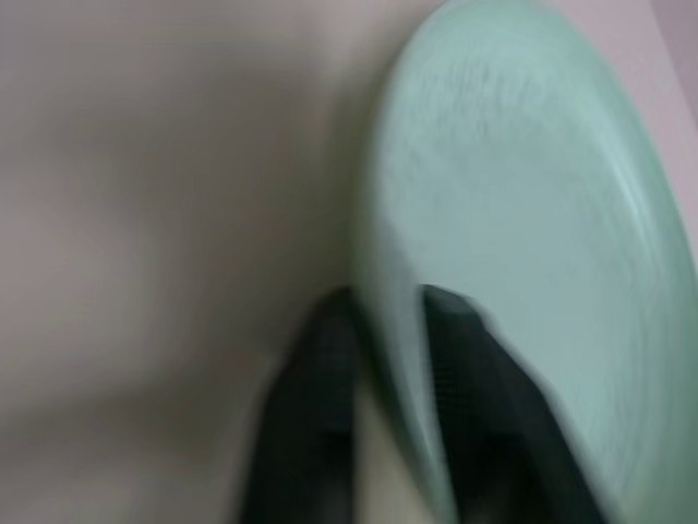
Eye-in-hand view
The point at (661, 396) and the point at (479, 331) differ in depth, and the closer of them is the point at (479, 331).
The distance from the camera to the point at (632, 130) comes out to 22.0 centimeters.
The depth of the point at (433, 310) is 8.4 centimeters.
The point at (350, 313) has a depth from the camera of 8.1 centimeters.
